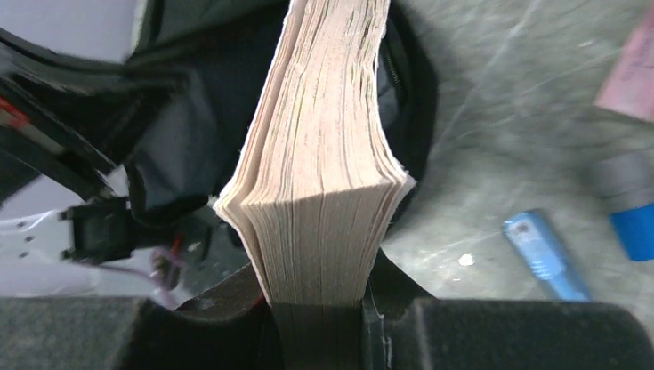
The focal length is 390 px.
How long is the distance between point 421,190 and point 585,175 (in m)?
0.127

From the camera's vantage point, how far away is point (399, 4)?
1.154ft

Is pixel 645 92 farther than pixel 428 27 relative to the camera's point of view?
No

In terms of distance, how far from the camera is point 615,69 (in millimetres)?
241

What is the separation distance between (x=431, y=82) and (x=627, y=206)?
0.571 feet

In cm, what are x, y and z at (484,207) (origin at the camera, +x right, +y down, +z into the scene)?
(12.7, 1.8, 30.4)

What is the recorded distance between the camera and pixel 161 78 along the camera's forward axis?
10.60 inches

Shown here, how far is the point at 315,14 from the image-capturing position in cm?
9.5

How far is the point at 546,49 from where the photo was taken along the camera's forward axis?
0.894ft

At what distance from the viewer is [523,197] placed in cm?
28.5

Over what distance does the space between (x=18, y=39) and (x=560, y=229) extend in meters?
0.357

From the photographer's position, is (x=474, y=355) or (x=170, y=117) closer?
(x=474, y=355)

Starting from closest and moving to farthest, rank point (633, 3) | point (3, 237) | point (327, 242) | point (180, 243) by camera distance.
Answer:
point (327, 242) → point (633, 3) → point (3, 237) → point (180, 243)

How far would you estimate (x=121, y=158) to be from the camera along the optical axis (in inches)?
10.61

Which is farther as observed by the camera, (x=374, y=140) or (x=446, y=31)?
(x=446, y=31)

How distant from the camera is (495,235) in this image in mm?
299

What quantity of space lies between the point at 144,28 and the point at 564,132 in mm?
498

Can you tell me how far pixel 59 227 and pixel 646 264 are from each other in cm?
56.8

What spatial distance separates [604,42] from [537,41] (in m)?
0.043

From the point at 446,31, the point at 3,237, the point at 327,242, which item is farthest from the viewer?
the point at 3,237

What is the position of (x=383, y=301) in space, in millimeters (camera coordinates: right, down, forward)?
(11, 24, 78)

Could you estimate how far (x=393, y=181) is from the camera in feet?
0.260

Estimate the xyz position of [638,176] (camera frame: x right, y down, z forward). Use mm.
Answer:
(189, -5, 223)
